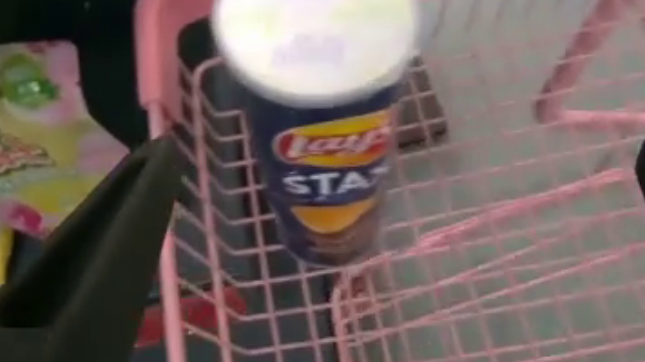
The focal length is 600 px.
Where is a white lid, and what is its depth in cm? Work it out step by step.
Pixel: (316, 6)
Endpoints: (211, 21), (417, 21)
Size in the image = 417 - 211 = 206 px
Real size: about 7.0 cm
Distance = focal length * real size / size in the image = 600 * 7.0 / 206 = 20.4 cm
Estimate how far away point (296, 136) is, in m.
0.218
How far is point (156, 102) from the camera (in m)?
0.303
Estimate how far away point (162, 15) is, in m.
0.328
